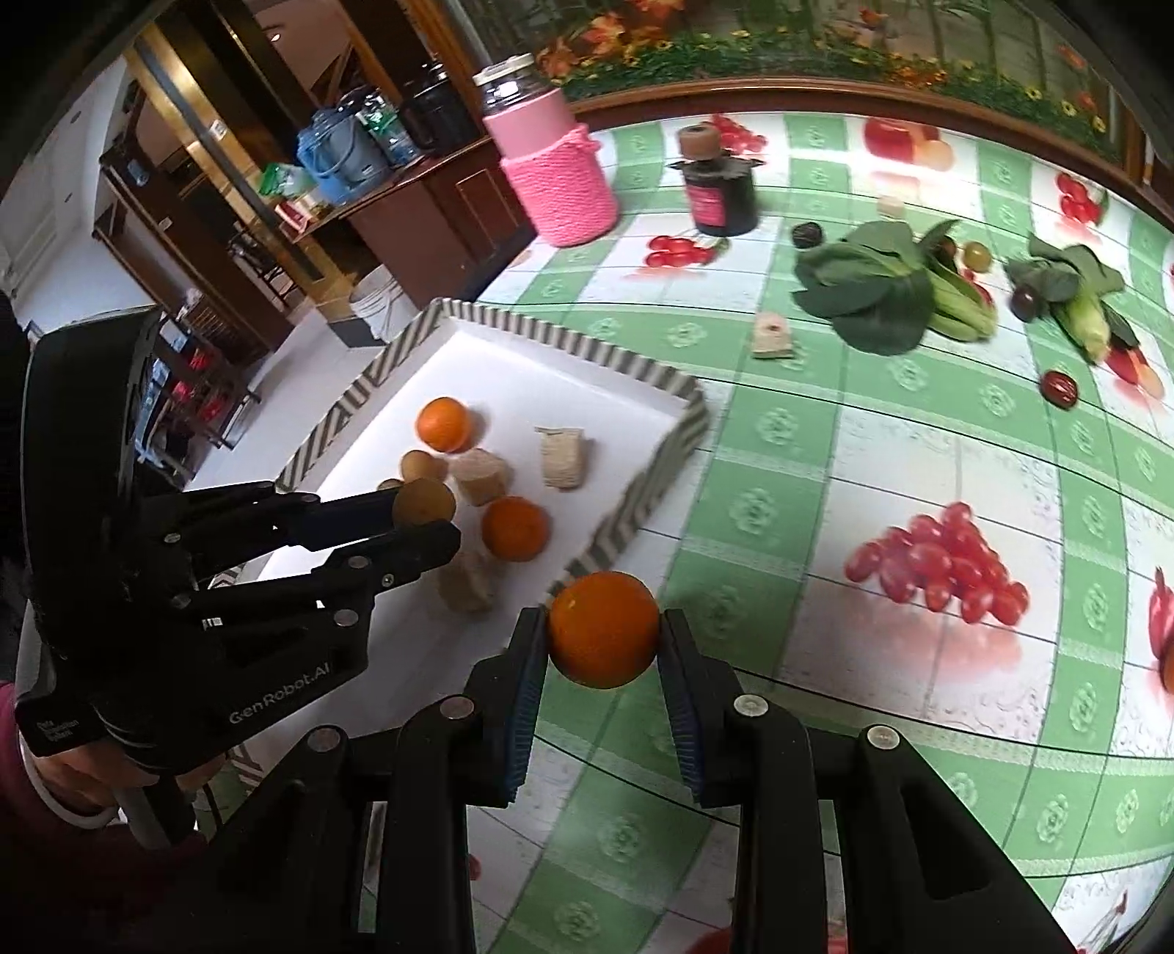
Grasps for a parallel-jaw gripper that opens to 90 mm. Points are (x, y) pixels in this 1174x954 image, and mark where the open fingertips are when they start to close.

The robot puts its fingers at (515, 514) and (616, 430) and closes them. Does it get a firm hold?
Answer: No

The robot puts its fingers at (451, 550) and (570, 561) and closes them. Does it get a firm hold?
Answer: No

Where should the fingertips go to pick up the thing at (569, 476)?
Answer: [[532, 473], [611, 462]]

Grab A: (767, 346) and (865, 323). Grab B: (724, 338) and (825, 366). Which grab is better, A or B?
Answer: B

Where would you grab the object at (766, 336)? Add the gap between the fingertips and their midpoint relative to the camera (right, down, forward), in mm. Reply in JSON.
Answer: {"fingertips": [[735, 347], [806, 347]], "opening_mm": 41, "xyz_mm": [97, -89, 229]}

